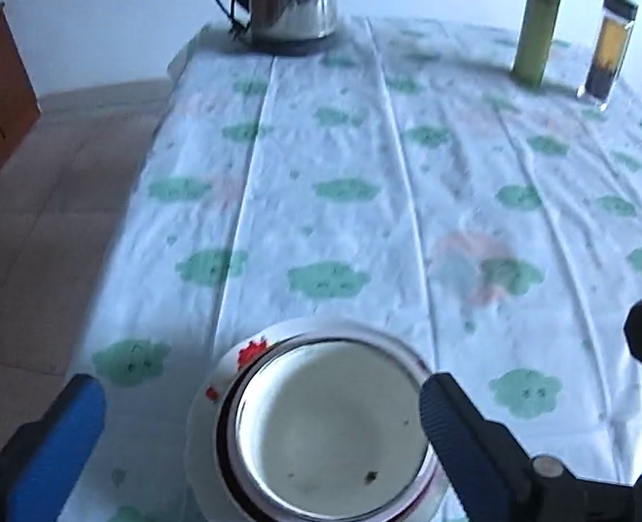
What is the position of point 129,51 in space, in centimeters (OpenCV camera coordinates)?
(-97.1, -110.8, 190.2)

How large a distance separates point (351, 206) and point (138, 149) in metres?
1.721

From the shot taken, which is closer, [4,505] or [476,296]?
[4,505]

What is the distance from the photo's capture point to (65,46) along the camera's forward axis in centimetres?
181.6

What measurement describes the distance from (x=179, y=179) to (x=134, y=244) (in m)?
0.104

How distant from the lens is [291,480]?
0.780ft

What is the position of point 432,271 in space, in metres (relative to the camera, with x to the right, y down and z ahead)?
(0.105, 0.010, 0.396)

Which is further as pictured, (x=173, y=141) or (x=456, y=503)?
(x=173, y=141)

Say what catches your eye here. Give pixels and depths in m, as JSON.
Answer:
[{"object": "table", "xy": [413, 201], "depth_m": 0.456}, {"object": "bowl", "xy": [333, 438], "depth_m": 0.257}]

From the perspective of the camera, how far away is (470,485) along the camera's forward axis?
83 millimetres

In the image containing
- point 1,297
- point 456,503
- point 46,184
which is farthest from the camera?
point 46,184

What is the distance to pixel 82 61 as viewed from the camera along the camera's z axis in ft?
6.262

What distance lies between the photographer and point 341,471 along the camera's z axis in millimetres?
243

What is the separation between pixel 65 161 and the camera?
5.890 feet

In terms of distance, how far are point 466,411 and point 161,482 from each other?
25.6cm

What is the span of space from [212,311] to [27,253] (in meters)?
1.521

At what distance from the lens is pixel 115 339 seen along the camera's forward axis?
1.106 feet

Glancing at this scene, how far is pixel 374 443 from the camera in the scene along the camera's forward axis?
0.825 ft
